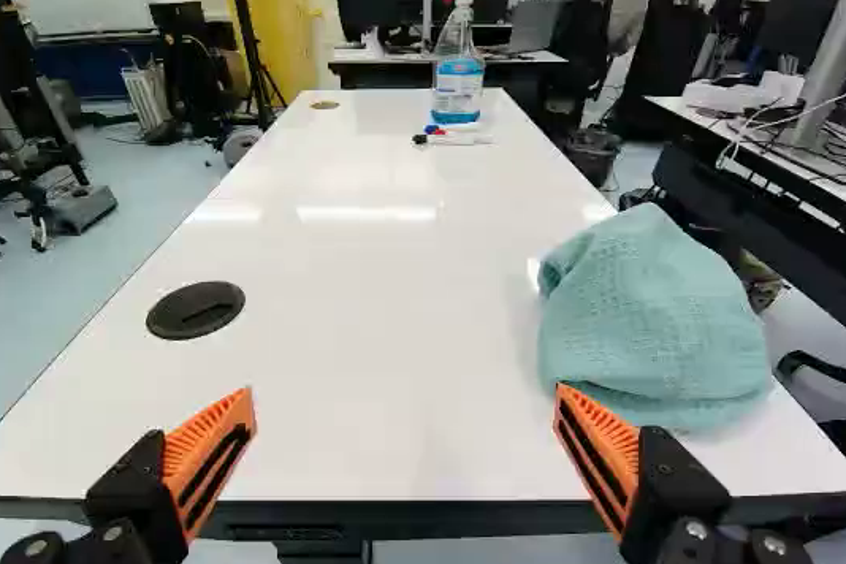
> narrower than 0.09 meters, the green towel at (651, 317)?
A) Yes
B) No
B
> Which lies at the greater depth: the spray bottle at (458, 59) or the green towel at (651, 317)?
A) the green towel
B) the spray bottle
B
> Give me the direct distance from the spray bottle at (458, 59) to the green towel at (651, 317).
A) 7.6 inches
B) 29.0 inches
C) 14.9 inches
B
